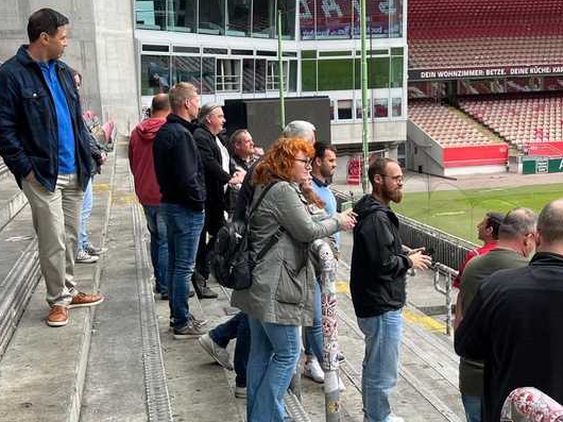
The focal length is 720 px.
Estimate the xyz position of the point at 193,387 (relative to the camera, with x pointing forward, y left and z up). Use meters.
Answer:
(4.63, 0.57, -1.15)

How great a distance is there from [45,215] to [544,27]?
48.6 metres

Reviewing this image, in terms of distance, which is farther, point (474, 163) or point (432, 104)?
point (432, 104)

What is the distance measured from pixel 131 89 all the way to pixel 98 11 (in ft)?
10.6

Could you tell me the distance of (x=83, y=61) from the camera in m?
27.2

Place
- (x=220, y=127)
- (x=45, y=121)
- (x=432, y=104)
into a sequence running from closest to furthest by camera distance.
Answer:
(x=45, y=121) < (x=220, y=127) < (x=432, y=104)

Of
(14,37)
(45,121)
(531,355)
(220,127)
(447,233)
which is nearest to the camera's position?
(531,355)

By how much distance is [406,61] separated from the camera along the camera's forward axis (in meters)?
37.2

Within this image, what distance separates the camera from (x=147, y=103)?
29.7 meters

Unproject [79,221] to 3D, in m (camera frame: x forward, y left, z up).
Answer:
(5.06, 1.43, -0.08)

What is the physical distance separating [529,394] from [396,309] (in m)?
2.75

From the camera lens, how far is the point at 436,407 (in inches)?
234

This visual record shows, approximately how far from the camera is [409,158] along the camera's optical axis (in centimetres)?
3891

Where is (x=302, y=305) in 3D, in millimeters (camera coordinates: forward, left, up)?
(4087, -118, -543)

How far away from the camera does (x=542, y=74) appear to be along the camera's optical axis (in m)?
43.8

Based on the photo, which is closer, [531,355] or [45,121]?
[531,355]

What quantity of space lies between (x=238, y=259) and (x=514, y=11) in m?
49.9

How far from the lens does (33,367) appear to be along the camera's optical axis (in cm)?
385

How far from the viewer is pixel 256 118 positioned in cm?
2557

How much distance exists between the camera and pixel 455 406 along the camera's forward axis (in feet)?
21.0

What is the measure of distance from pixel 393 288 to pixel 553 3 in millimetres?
51081

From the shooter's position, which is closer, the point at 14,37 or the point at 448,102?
the point at 14,37

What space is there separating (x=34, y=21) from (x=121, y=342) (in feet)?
6.88
